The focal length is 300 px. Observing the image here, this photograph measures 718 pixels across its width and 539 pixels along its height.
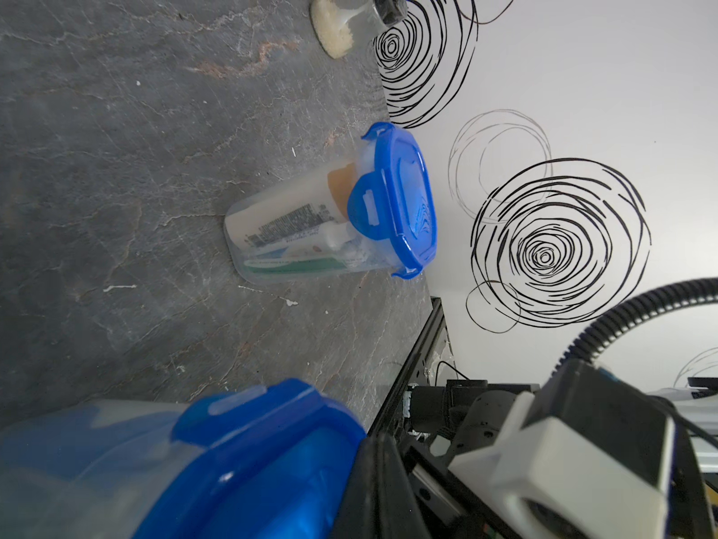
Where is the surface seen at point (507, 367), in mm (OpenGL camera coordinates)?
(354, -218, -693)

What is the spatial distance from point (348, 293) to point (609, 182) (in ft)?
1.665

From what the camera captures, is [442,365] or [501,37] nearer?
[501,37]

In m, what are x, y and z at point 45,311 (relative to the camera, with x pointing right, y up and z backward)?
(-0.147, -0.019, -0.149)

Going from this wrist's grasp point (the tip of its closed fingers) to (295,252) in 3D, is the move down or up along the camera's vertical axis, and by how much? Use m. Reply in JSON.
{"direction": "up", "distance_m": 0.062}

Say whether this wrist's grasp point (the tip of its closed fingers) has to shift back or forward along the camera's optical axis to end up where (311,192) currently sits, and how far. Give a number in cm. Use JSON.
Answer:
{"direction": "forward", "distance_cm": 9.8}

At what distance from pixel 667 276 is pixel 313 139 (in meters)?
0.649

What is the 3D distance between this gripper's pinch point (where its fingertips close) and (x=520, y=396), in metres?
0.063

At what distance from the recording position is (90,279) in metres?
0.165

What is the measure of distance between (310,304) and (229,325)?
95 mm

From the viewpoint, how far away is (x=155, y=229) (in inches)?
7.75

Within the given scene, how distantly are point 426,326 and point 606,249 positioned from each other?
36.4cm

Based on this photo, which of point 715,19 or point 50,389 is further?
point 715,19

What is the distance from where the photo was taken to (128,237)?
18.3cm

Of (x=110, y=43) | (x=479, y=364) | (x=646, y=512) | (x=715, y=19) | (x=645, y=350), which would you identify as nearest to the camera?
(x=646, y=512)

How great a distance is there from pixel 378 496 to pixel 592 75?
2.196 feet

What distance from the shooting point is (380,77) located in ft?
1.916

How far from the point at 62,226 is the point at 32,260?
0.066 feet

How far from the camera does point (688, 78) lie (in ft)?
1.437

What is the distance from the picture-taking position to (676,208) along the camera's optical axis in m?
0.483

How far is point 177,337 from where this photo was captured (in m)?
0.198

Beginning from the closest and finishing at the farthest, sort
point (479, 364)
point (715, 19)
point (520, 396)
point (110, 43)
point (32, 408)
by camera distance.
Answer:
1. point (520, 396)
2. point (32, 408)
3. point (110, 43)
4. point (715, 19)
5. point (479, 364)

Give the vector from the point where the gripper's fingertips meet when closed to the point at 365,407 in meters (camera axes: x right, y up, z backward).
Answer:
(0.003, -0.111, -0.281)

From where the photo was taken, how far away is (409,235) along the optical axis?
0.171 meters

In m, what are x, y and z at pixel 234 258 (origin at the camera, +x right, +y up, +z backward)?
(-0.096, 0.008, -0.238)

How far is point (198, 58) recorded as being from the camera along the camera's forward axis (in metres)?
0.241
